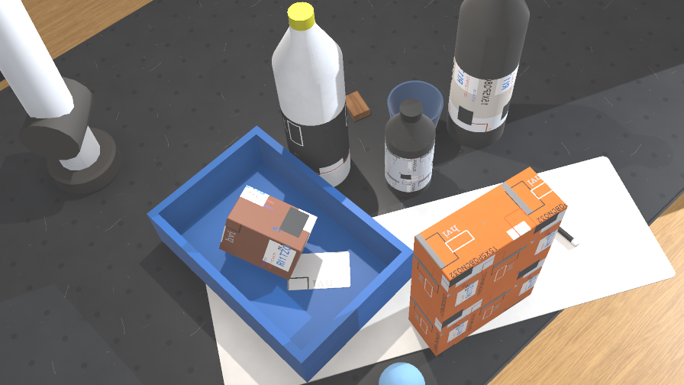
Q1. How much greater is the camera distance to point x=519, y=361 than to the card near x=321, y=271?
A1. 550 millimetres

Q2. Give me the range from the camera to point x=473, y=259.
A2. 717 millimetres

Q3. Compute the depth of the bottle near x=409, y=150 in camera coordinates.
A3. 933 millimetres

